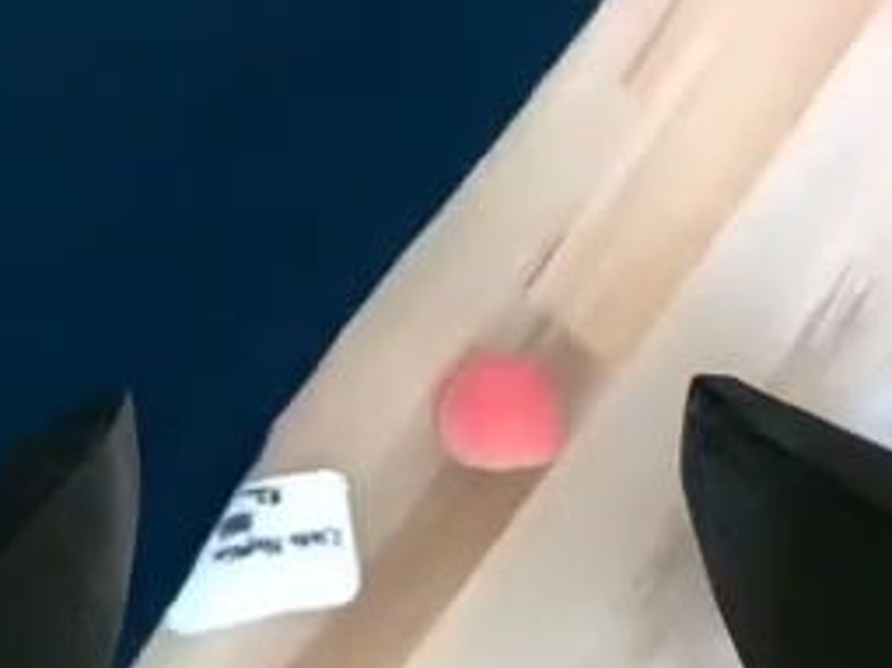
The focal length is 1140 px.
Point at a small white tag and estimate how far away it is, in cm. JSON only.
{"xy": [274, 547], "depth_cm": 28.8}
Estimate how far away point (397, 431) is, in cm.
29.9
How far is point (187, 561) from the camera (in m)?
0.28
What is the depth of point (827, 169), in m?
0.34
